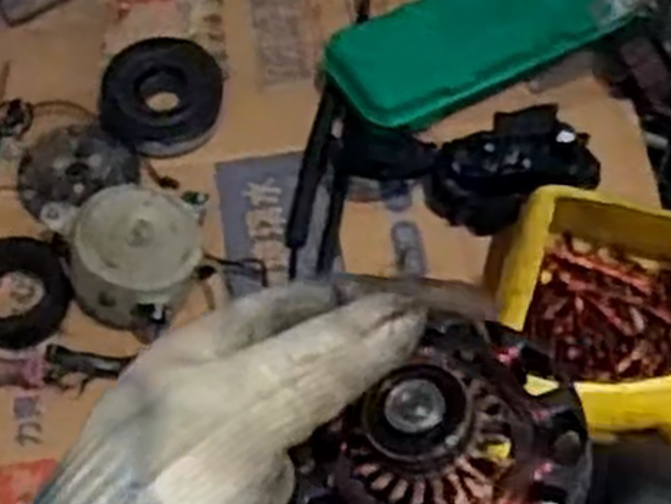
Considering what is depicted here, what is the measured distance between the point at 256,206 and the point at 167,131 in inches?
4.28

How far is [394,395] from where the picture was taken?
0.28m

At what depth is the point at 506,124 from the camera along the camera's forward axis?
0.95 metres

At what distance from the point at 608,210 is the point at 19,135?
20.22 inches

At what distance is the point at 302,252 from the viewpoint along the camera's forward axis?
94.5 centimetres

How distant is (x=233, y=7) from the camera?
3.540ft

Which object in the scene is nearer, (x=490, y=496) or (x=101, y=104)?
(x=490, y=496)

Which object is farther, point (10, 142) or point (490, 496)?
point (10, 142)

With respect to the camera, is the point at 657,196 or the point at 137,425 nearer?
the point at 137,425

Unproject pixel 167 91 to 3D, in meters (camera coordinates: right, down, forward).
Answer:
(-0.151, -0.144, 1.008)

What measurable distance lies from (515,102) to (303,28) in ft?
0.70

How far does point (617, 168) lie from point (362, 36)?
24.6 cm

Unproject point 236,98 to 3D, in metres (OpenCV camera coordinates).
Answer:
(-0.089, -0.137, 1.011)

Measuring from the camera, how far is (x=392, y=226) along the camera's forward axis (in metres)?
0.96

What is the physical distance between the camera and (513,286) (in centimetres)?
82.9

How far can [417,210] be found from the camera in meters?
0.98

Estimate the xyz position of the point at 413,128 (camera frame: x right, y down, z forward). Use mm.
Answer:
(67, -106, 978)

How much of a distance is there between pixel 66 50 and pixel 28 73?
43mm

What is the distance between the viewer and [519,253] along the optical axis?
84.6 cm

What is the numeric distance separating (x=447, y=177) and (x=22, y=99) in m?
0.40

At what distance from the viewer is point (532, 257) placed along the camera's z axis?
0.83 meters
